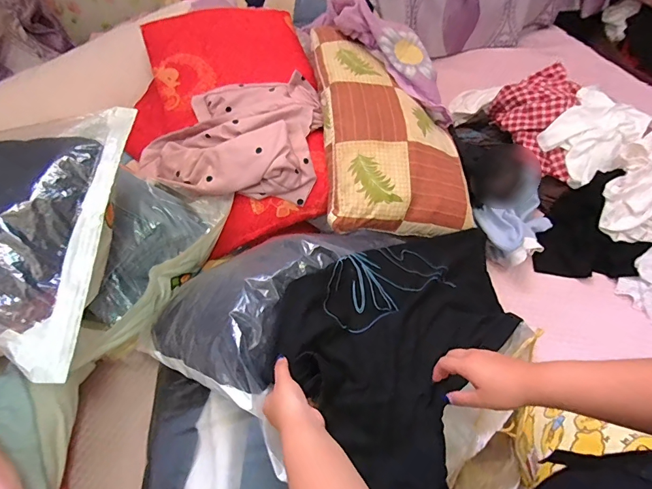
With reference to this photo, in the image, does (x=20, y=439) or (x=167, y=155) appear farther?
(x=167, y=155)

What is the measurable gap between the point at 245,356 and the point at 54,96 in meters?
0.976

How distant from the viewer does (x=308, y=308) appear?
0.611 meters

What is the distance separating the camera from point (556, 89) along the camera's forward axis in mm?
971

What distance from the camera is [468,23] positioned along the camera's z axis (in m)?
1.263

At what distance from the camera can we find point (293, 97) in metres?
0.874

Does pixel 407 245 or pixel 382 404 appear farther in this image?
pixel 407 245

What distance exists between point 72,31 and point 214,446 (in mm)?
1366

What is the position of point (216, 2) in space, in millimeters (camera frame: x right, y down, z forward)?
(-319, -704, 1139)

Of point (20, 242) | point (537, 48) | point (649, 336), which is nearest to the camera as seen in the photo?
point (20, 242)

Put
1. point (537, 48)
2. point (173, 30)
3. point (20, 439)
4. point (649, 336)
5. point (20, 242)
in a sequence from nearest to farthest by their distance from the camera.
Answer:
point (20, 242)
point (20, 439)
point (649, 336)
point (173, 30)
point (537, 48)

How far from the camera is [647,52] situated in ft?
4.694

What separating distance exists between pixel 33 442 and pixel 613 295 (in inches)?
44.82

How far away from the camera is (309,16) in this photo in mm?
1278

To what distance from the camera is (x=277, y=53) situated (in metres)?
1.008

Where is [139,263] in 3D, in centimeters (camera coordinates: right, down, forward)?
(-35.0, 3.6, 73.3)

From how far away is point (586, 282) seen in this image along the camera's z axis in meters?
0.886

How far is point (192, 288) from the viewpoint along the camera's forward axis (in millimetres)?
693

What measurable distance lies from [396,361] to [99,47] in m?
1.221

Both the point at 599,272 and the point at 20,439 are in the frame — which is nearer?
the point at 20,439

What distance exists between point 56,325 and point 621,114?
1.214 m

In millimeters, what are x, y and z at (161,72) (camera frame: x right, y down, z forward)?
(-400, -419, 950)

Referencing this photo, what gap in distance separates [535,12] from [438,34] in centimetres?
37.1
